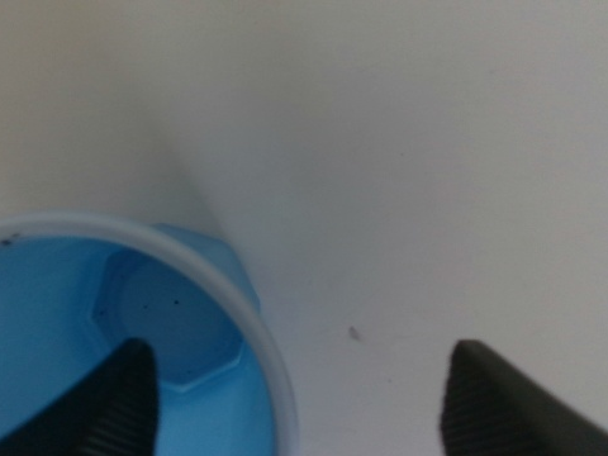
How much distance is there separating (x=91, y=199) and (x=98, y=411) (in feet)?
0.28

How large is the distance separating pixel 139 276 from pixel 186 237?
0.02 meters

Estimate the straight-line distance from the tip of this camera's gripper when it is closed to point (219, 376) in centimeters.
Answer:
5.0

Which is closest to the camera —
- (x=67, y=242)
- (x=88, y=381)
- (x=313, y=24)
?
(x=88, y=381)

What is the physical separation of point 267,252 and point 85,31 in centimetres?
7.9

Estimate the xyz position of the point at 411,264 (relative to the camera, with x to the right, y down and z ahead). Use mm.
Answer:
(30, 10, 163)

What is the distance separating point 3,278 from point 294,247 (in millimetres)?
75

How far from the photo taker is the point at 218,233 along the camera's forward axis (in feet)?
0.52

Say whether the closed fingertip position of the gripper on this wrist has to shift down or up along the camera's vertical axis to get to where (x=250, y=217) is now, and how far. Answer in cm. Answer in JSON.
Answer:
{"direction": "up", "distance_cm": 3.6}

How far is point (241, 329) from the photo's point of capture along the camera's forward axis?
16.1 centimetres

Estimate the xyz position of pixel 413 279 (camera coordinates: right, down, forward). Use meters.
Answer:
(0.031, 0.014, 0.163)

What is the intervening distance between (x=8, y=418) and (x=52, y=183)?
0.07 meters

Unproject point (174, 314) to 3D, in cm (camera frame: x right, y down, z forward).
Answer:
(-3.7, 2.5, 16.0)

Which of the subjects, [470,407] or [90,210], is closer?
[470,407]

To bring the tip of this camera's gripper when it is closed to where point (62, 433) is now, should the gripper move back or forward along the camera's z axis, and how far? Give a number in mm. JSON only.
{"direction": "back", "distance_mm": 42}

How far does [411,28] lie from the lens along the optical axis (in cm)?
15.6

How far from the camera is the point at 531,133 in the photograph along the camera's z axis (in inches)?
6.29

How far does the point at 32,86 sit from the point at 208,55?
50 mm

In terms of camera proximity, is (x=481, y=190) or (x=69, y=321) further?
(x=481, y=190)

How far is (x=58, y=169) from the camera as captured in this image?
0.514 ft

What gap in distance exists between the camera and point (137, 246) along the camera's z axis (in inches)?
6.09

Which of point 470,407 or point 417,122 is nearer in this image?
point 470,407

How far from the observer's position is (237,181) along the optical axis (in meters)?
0.16

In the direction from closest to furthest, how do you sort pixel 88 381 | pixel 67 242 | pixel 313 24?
1. pixel 88 381
2. pixel 67 242
3. pixel 313 24

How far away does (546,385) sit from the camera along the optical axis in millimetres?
167

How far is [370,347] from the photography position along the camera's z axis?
165 mm

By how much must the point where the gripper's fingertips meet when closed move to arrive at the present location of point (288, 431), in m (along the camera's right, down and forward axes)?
(-0.003, 0.026, 0.047)
